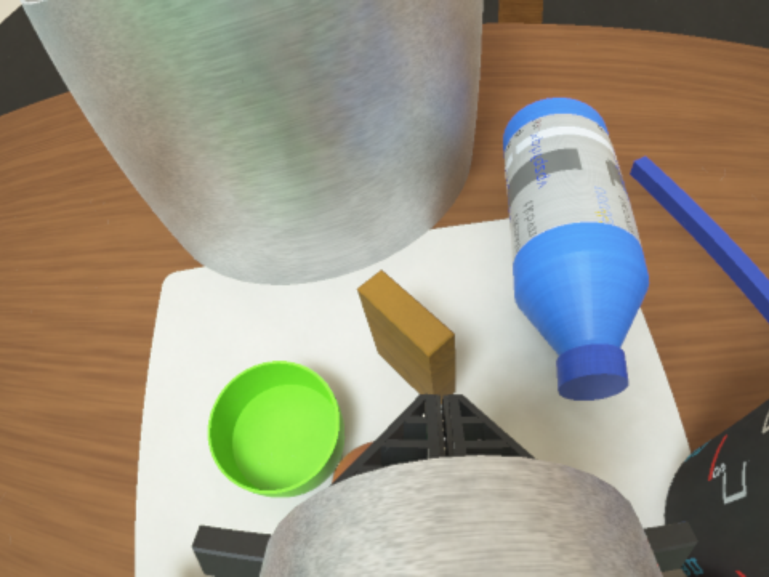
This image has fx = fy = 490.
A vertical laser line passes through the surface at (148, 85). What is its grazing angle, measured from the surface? 1°
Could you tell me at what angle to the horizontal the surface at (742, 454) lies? 90°
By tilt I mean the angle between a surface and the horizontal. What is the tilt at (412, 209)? 86°
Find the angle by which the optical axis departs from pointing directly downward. 34°
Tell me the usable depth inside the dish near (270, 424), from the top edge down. 0.8 inches
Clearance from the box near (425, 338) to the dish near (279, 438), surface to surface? 1.2 inches
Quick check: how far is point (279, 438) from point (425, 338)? 3.7 inches
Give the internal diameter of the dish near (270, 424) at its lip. 2.3 inches
